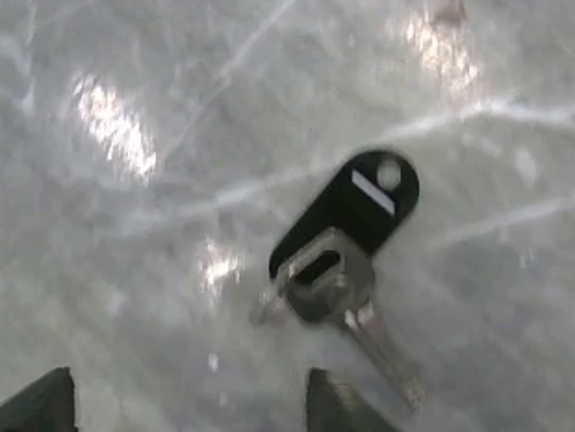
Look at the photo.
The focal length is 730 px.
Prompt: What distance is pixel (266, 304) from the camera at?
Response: The distance between the lens and pixel (266, 304) is 204 mm.

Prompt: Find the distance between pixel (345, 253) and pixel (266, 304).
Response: Measured point to point, pixel (345, 253) and pixel (266, 304) are 27 mm apart.

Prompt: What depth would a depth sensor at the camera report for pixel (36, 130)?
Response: Looking through the camera, pixel (36, 130) is about 213 mm away.

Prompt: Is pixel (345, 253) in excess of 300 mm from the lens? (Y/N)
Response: N

